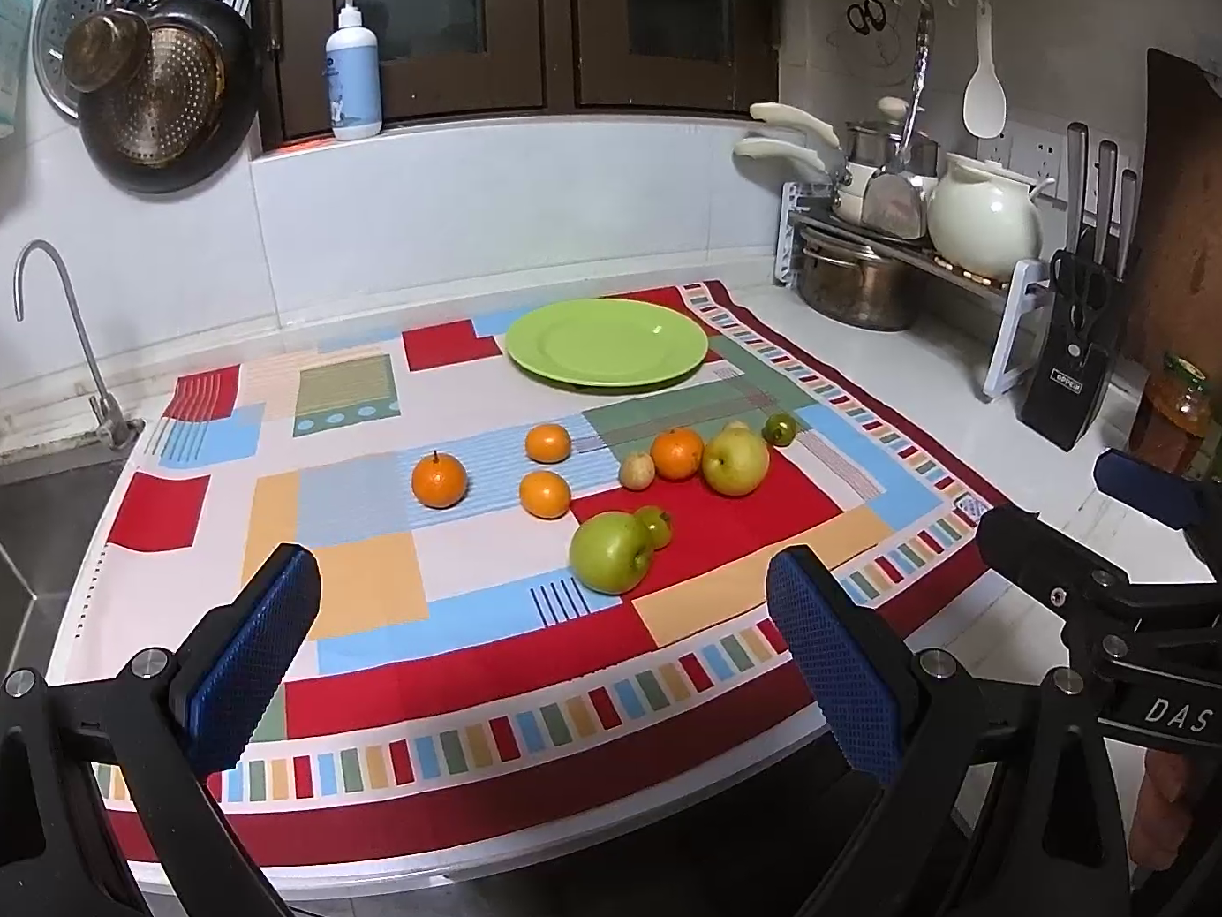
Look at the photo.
Is the green apple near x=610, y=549 under 3 cm across? Answer: No.
Answer farther or closer: relative to the camera, which way must the green plate near x=605, y=342 move to reach the green apple? Answer: Closer.
As the frame is displayed, does the green plate near x=605, y=342 sit down or up from the green apple? Answer: Up.
